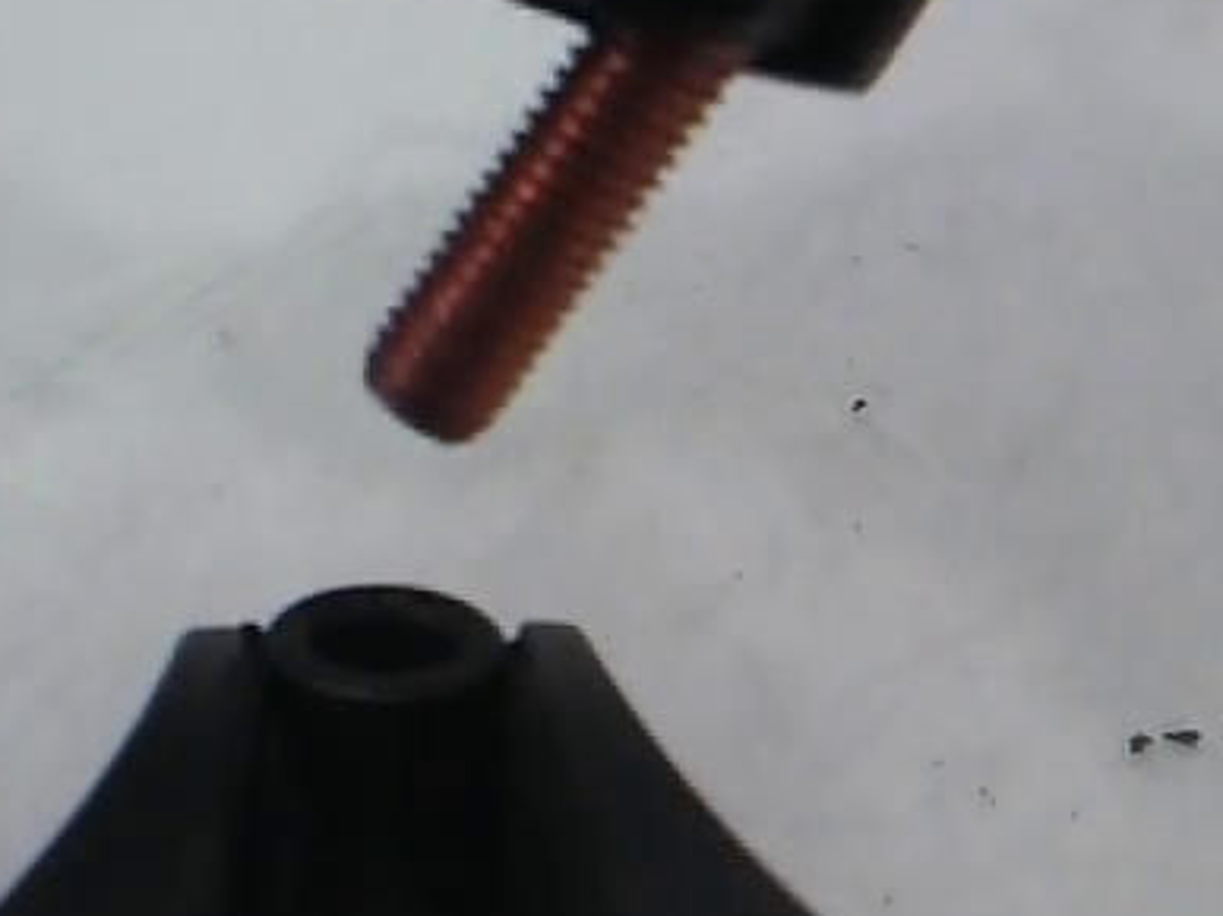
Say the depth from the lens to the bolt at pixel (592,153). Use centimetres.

Roughly 7.9 centimetres.

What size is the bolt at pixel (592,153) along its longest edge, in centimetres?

It measures roughly 2.5 centimetres.

